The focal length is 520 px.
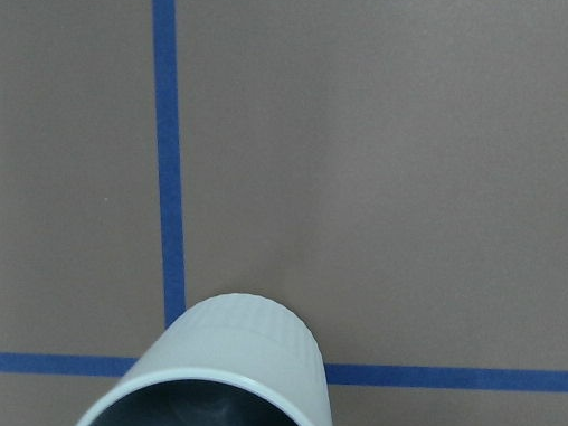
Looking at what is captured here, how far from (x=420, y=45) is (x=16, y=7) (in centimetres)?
17.5

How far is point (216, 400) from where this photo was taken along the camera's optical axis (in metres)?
0.228

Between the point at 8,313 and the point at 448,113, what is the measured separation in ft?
0.719

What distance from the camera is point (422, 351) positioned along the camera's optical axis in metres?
0.232

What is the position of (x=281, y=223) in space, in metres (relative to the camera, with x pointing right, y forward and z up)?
(-0.001, 0.229, -0.005)

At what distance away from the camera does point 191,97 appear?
22.5cm

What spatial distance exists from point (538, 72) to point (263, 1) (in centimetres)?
11.8

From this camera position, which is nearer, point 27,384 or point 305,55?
point 305,55

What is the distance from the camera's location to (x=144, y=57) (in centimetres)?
22.5

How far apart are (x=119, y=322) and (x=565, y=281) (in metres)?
0.200

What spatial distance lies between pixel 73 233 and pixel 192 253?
56mm

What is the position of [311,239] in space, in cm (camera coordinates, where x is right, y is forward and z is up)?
(1.2, 22.9, -1.2)

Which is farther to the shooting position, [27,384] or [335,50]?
[27,384]

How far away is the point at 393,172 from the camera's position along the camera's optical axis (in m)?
0.225

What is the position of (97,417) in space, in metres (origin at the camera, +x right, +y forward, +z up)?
(-0.053, 0.143, -0.058)

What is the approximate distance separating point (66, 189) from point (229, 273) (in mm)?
83

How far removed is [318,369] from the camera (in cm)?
19.7

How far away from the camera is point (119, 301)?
23.6 cm

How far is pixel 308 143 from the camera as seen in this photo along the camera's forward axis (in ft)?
0.739

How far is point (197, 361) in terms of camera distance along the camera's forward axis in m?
0.143
